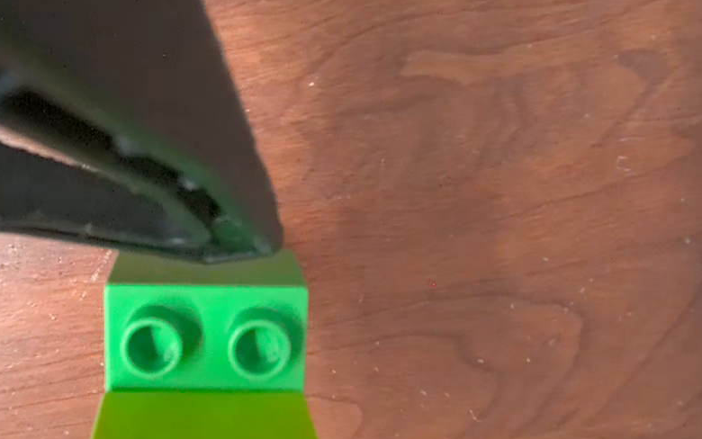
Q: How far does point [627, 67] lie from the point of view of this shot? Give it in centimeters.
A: 19.9 centimeters.
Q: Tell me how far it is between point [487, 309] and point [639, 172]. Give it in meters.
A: roughly 0.059 meters
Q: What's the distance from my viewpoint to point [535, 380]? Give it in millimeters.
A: Close to 221 millimeters.
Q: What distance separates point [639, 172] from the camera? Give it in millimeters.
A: The camera is 209 millimeters from point [639, 172].
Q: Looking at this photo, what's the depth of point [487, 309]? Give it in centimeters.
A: Around 21.0 centimeters.
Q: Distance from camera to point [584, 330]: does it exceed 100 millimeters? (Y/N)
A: Y.
